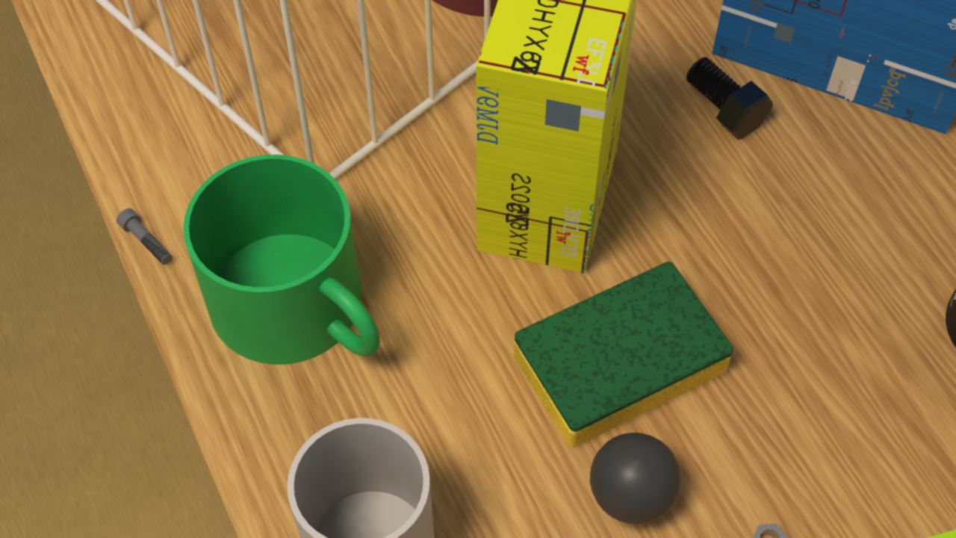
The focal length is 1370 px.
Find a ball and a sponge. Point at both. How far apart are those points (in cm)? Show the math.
Ball: at (635, 478), depth: about 69.0 cm
Sponge: at (621, 353), depth: about 74.9 cm
Difference across the image: about 5.9 cm
Depth difference = 74.9 - 69.0 = 5.9 cm
Distance = sqrt(difference across the image^2 + depth difference^2) = sqrt(5.9^2 + 5.9^2) = 8.3 cm
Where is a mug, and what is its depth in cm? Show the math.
Position in the image: (273, 246)
Opposite edges: (251, 156), (299, 362)
Span in the image = sqrt((299 - 251)^2 + (362 - 156)^2) = 212 px
Real span: about 11.7 cm
Distance from the camera = focal length * real span / span in the image = 1370 * 11.7 / 212 = 75.6 cm
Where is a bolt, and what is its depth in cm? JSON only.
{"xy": [143, 235], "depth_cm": 81.1}
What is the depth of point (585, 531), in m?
0.722
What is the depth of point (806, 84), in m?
0.881
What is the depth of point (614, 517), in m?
0.706
